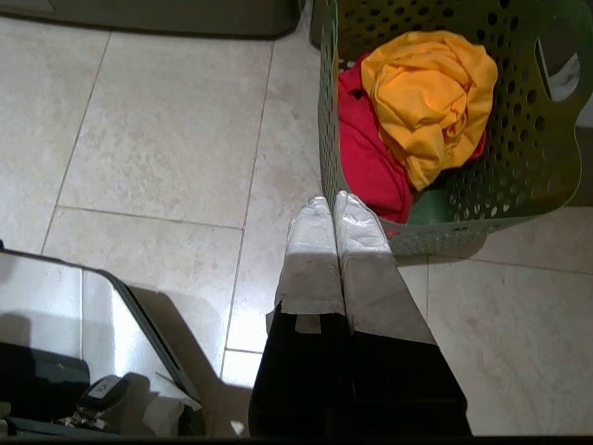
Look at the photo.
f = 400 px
Q1. To get the red-pink garment seen at (375, 175) over to the basket seen at (516, 184), would it have to go right or left in the image?
A1. right

Q2. Fingers open to 40 cm. Is the yellow garment seen at (428, 73) too wide for them? Return a boolean.
A2. false

Q3. With respect to the picture, does the red-pink garment seen at (375, 175) head down or up to reach the yellow garment seen at (428, 73)?
A3. up

Q4. Given the basket seen at (516, 184), is the yellow garment seen at (428, 73) down or up from it in the picture?
A4. up

Q5. Is it left or right that the yellow garment seen at (428, 73) needs to move in order to be horizontally centred in the image?
A5. left

